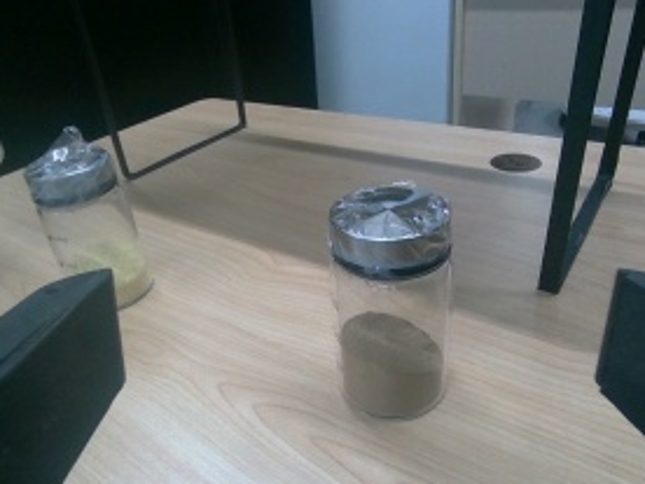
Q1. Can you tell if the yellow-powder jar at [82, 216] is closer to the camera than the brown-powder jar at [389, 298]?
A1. no

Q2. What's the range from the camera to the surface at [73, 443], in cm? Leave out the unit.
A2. 7.8

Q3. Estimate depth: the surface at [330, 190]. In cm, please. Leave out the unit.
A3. 56.8

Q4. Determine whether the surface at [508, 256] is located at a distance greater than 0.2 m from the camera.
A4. yes

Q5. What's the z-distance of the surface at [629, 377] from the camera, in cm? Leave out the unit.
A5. 8.4

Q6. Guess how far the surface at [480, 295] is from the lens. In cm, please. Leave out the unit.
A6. 37.5

